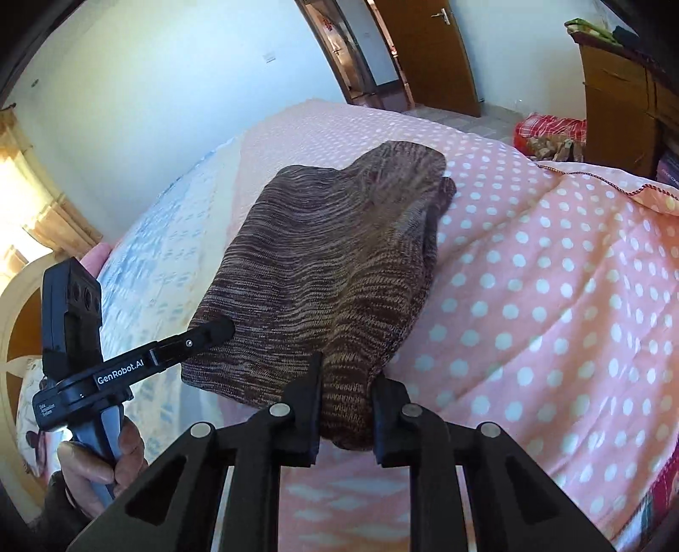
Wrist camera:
Can you see a pink dotted cover?
Yes
Which object has the greater depth, pixel (215, 333) or pixel (326, 117)?
That would be pixel (326, 117).
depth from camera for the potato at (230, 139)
No potato in view, so I can't say.
How far is pixel (231, 161) from me, looking through this camera?
Somewhere near 30.0in.
